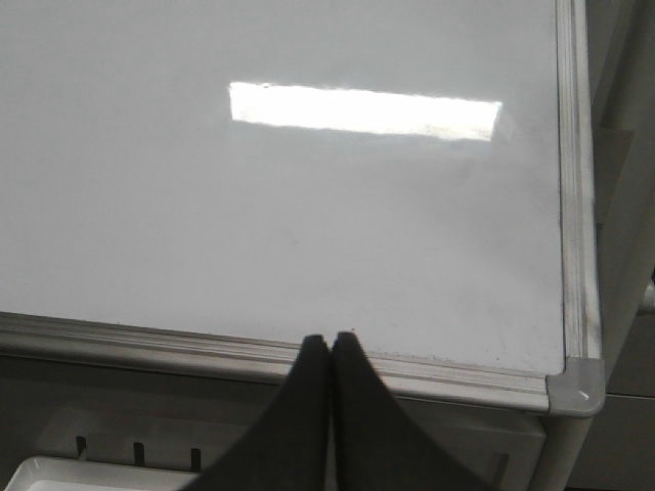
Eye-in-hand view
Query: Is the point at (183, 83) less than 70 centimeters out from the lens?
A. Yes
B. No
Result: A
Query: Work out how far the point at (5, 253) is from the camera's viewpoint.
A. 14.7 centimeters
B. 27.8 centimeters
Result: B
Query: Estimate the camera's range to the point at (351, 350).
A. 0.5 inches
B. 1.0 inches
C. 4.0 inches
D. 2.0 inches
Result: C
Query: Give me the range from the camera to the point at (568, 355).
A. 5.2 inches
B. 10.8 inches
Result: B
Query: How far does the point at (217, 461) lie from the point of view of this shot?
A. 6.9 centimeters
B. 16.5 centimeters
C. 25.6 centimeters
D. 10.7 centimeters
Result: A
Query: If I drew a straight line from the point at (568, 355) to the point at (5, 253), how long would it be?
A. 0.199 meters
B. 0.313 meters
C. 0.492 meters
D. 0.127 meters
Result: B
